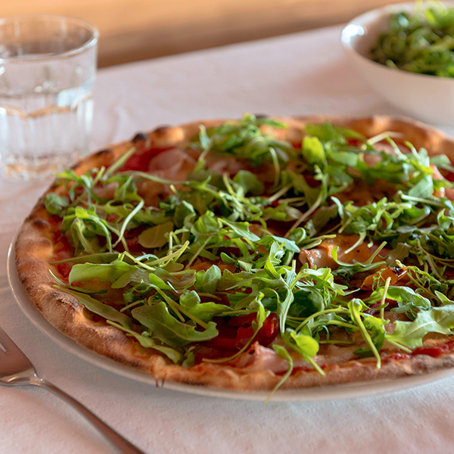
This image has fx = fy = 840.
> What distance is the arugula leaf at (171,326) from the camera at? Tell me briefly.
Somewhere near 46.3 cm.
> what is distance of the slice of ham at (342,246) to the camera
Answer in a sentence.
I'd estimate 54.1 cm.
